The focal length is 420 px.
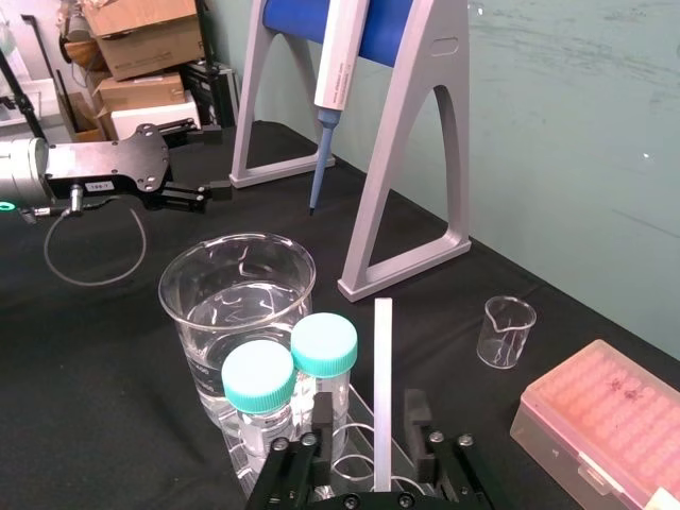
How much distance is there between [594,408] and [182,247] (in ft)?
1.385

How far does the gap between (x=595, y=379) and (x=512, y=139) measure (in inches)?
20.86

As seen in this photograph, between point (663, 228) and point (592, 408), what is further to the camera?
point (663, 228)

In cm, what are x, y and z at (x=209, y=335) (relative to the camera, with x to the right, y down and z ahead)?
(-7.2, 3.9, 22.4)

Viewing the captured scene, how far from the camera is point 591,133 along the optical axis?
59.6cm

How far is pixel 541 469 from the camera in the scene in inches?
11.03

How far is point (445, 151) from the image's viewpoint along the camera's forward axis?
398mm

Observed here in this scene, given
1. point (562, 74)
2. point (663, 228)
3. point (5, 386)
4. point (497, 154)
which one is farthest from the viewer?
point (497, 154)

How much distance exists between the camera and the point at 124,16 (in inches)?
56.51

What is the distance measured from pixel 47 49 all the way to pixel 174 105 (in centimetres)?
112.0

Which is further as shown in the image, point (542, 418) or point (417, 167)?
point (417, 167)

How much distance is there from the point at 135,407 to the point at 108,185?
0.189 metres

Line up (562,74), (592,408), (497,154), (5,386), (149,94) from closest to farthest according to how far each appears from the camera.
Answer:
(592,408)
(5,386)
(562,74)
(497,154)
(149,94)

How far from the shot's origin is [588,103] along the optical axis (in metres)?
0.586

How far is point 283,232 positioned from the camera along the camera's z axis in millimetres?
505

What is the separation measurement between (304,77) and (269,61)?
0.959 m

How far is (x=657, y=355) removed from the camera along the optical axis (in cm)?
35.6

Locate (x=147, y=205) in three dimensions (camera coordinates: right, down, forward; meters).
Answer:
(-0.173, -0.050, 0.367)

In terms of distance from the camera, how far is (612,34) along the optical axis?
0.533 m

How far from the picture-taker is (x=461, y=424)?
307mm

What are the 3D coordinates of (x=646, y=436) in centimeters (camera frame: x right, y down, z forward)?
(17.9, 10.4, 24.6)

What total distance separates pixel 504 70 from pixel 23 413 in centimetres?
74.9
